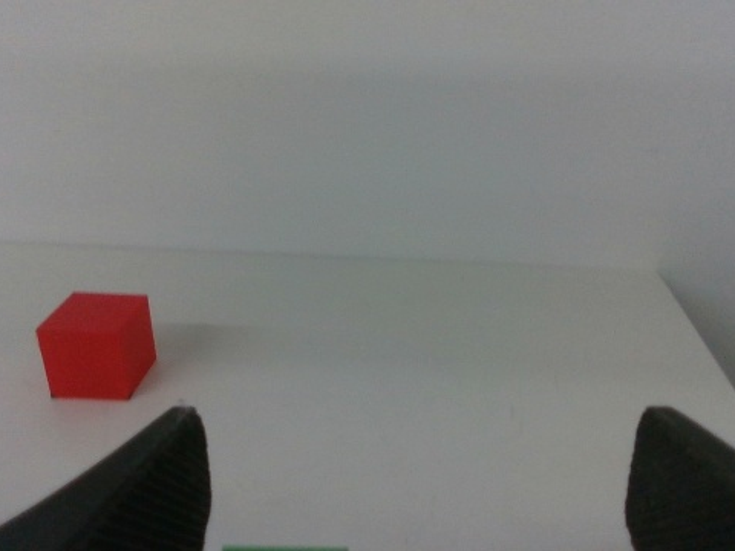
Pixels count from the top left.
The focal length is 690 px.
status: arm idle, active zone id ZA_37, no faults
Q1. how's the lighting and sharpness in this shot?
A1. dim and a bit soft

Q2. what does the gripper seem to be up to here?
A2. it looks like it's set up to pick up or move simple objects on a white surface, though it's not clear exactly which step it's on.

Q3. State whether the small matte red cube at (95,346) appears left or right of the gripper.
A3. left

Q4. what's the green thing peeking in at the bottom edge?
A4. it's the edge of something flat-looking and green, mostly cut off, so i can't tell exactly what it is.

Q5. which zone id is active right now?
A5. the active zone id is ZA_37.

